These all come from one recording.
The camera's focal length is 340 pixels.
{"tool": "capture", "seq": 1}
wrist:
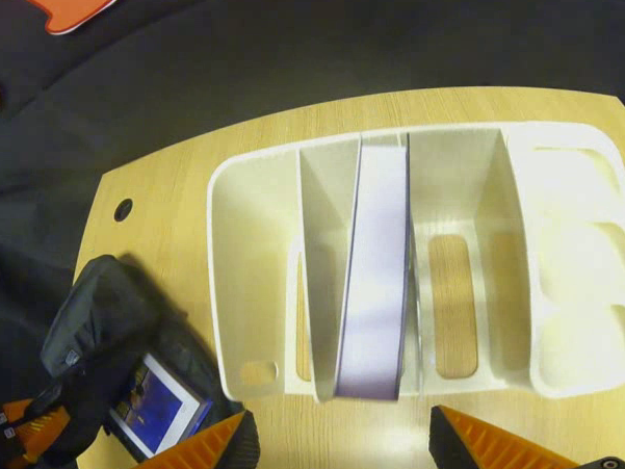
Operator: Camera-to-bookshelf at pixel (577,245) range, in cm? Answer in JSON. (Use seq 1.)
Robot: {"result_cm": 19}
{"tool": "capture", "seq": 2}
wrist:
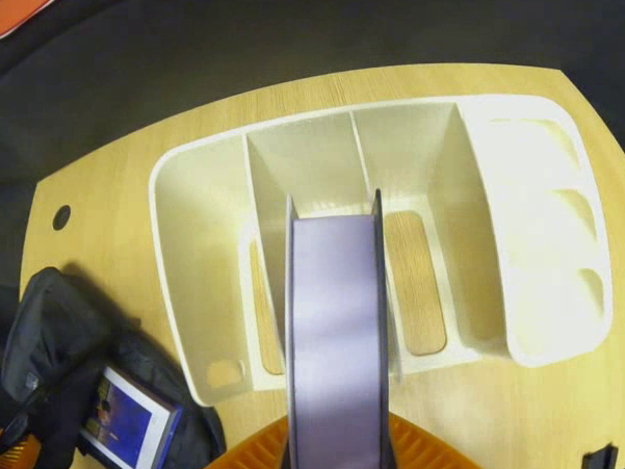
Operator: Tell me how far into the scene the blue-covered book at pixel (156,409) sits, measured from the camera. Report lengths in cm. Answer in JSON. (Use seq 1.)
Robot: {"result_cm": 37}
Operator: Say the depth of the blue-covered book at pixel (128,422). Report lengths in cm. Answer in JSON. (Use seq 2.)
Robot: {"result_cm": 33}
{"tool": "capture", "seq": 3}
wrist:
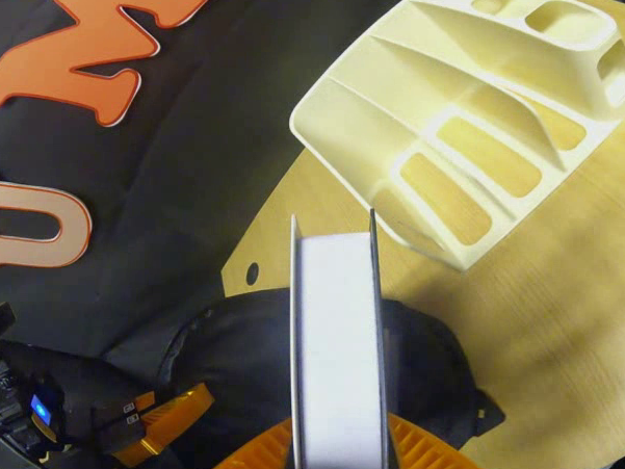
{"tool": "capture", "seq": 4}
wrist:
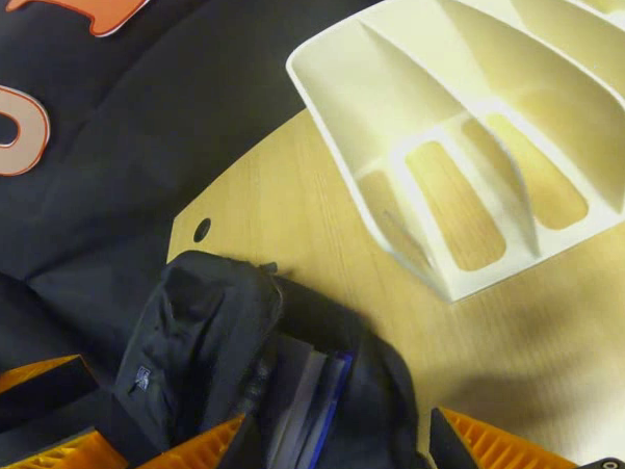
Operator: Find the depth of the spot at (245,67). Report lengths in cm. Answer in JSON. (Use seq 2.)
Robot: {"result_cm": 42}
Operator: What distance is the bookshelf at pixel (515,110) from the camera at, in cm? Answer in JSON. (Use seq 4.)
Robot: {"result_cm": 26}
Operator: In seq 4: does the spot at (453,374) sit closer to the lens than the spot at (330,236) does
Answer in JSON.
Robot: {"result": true}
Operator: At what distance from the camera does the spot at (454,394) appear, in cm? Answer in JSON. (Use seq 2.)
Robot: {"result_cm": 29}
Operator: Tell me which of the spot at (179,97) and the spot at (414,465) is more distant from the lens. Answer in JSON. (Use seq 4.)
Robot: {"result": "spot at (179,97)"}
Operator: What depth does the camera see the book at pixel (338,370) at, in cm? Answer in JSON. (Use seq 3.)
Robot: {"result_cm": 11}
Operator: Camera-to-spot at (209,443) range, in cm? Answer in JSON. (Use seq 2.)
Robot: {"result_cm": 32}
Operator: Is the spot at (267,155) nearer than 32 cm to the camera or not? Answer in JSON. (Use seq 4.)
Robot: {"result": false}
